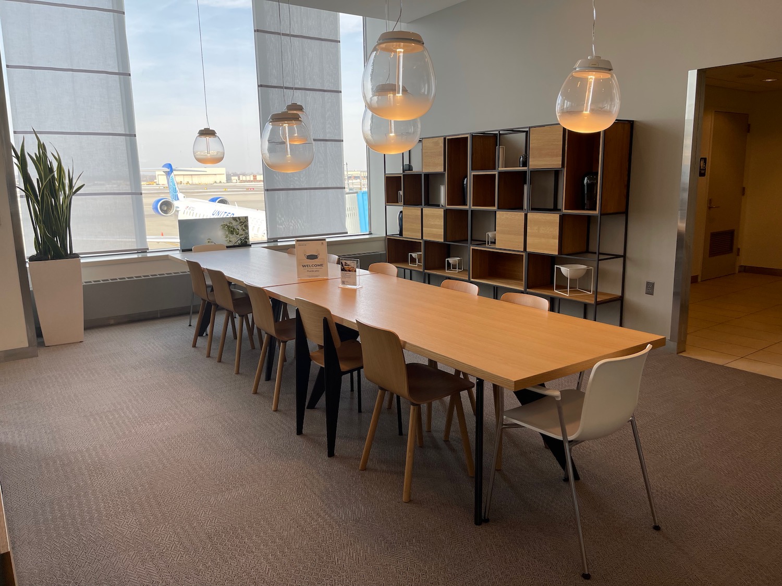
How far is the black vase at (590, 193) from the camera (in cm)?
483.6
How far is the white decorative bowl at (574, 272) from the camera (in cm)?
497.7
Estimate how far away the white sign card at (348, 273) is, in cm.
384.6
